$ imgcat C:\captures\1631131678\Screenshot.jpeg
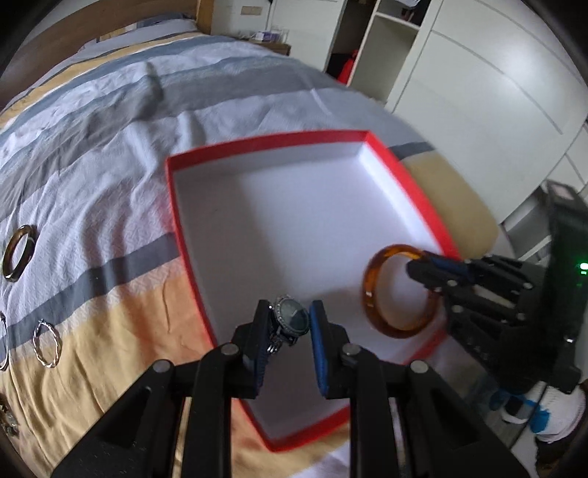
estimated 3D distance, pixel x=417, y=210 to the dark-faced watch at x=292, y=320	16.5 cm
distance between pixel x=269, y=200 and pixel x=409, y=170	19.4 cm
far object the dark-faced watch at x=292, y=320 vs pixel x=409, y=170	pixel x=409, y=170
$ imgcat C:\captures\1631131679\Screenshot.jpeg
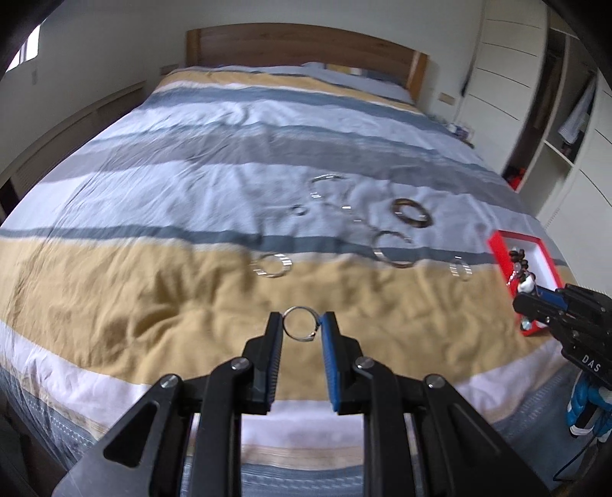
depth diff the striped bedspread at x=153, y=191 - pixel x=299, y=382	14.1 cm
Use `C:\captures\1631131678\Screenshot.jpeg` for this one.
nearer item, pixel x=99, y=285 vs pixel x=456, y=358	pixel x=99, y=285
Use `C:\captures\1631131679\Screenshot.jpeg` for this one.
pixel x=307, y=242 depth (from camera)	29.1 cm
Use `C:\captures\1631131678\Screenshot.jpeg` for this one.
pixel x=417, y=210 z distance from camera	19.3 cm
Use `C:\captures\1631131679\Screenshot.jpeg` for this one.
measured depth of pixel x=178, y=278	22.5 cm
